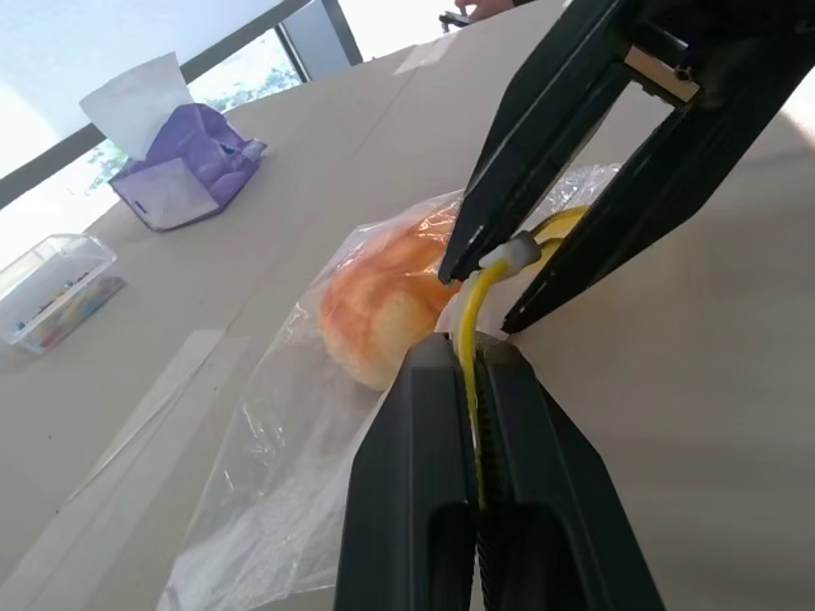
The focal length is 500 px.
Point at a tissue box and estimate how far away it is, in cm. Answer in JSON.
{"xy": [199, 162], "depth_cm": 43.3}
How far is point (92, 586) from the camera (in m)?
0.195
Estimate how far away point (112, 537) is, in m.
0.210
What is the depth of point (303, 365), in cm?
24.0
